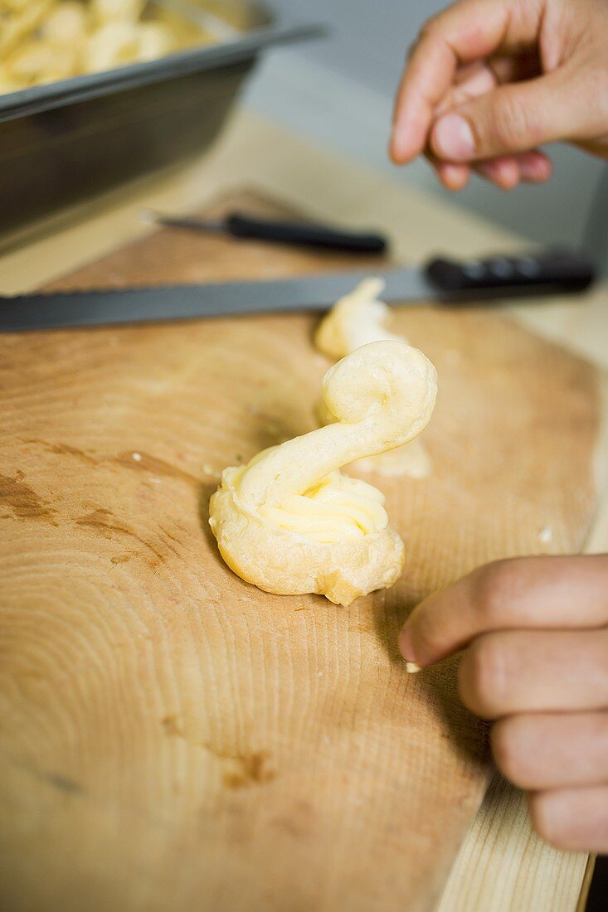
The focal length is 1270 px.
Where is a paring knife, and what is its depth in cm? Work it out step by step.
Pixel: (277, 230)
Endpoints: (142, 215), (386, 245)
Size in the image = √((386 − 142)² + (245 − 215)²) = 246 px
Real size ≈ 16.0 cm
Depth = focal length × real size / size in the image = 1270 × 16.0 / 246 = 82.6 cm
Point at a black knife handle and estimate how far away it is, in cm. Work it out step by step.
Pixel: (512, 274)
Endpoints: (428, 278), (595, 271)
Size in the image = √((595 − 428)² + (278 − 271)²) = 167 px
Real size ≈ 11.0 cm
Depth = focal length × real size / size in the image = 1270 × 11.0 / 167 = 83.7 cm
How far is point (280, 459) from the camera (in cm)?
57.9
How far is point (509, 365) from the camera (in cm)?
79.0
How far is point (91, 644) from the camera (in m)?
0.535
